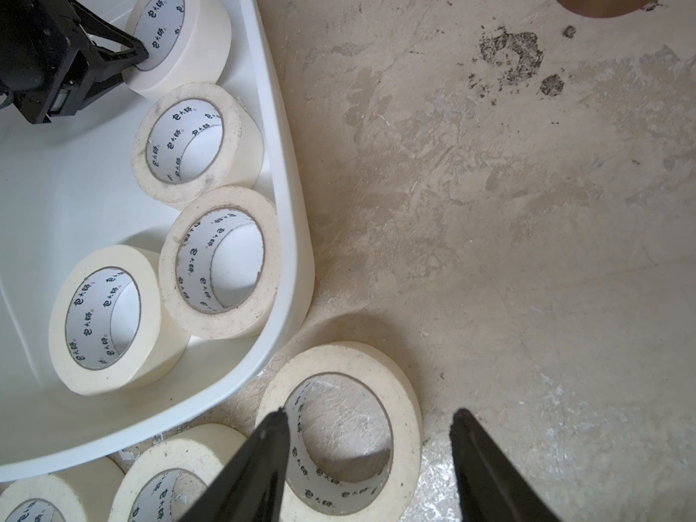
Prompt: How far away from the viewer does the spot at (618, 479) sit?
A) 7.0 inches
B) 10.6 inches
C) 4.6 inches
Response: A

Prompt: Tell me how far it is between the spot at (297, 474) and the spot at (324, 21).
A) 15.1 inches
B) 27.0 inches
C) 4.7 inches
D) 8.5 inches
Response: A

Prompt: What's the camera depth reading for the spot at (385, 490)?
A) 1.6 inches
B) 3.4 inches
C) 15.2 inches
D) 7.2 inches
Response: D

Prompt: Find the distance between the spot at (297, 474) and the camera.
A) 8.2 inches
B) 13.2 inches
Response: A

